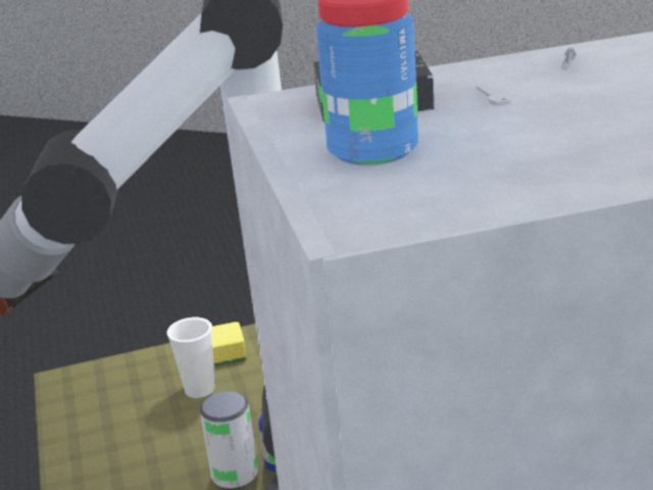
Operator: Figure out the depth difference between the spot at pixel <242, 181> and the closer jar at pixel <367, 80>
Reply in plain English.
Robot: It's 19.2 cm deeper.
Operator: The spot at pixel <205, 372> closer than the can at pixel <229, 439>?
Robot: No
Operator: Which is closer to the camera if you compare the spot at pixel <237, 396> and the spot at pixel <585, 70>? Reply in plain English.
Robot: The spot at pixel <585, 70>, it seems.
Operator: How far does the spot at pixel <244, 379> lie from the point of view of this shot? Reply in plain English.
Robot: 160.2 cm or so.
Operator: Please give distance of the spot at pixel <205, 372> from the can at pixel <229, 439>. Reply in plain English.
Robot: I get 23.7 cm.
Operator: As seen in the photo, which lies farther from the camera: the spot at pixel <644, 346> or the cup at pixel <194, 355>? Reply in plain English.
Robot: The cup at pixel <194, 355> is more distant.
